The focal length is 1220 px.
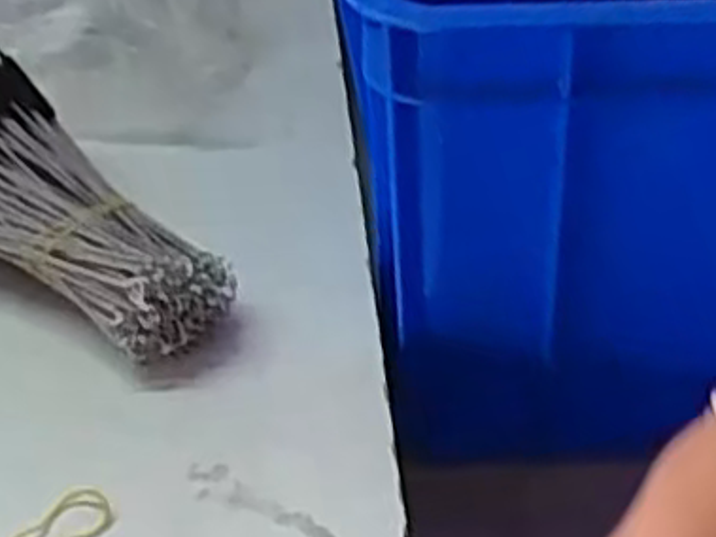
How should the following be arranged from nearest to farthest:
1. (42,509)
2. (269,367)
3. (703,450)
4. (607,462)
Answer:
1. (703,450)
2. (42,509)
3. (269,367)
4. (607,462)

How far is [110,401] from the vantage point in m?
0.52

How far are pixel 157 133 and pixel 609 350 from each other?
27.6 cm

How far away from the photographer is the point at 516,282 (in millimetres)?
527

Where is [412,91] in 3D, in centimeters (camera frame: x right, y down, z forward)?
(2.1, -6.7, 46.1)

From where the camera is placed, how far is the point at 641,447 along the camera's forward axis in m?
0.58

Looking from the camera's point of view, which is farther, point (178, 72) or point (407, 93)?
point (178, 72)

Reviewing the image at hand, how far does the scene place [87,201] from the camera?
1.834 ft

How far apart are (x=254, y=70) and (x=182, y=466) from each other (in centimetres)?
30.3

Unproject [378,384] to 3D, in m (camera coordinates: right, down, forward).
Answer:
(0.009, 0.049, 0.520)

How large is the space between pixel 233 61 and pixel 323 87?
5.6 cm

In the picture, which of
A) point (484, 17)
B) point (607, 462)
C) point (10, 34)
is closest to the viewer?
point (484, 17)

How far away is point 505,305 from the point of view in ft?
1.76

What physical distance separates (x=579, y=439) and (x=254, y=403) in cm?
16.4

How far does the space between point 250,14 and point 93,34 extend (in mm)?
120

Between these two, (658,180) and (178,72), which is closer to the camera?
(658,180)

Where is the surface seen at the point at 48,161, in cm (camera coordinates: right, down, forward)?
(-14.2, -4.9, 57.0)

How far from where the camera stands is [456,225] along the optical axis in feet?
1.68

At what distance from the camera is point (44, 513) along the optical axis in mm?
475

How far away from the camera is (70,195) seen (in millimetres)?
558

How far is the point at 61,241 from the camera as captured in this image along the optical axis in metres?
0.54

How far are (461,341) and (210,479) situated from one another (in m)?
0.13
